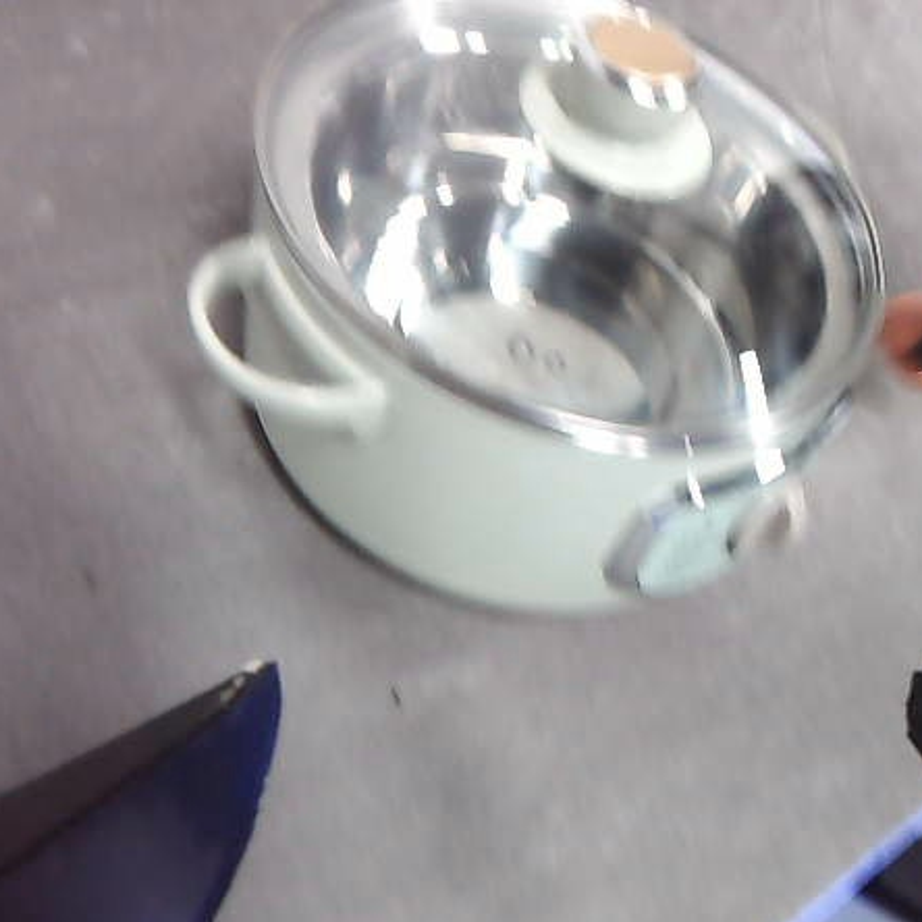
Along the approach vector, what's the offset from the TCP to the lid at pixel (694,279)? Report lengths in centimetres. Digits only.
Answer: 37.0
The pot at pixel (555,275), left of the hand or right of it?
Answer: left
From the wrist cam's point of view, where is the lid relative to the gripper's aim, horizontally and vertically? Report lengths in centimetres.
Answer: right 4.7, then up 0.9
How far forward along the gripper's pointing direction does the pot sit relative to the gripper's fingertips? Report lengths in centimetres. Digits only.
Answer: 37.8
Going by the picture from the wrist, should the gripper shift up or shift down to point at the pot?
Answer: up
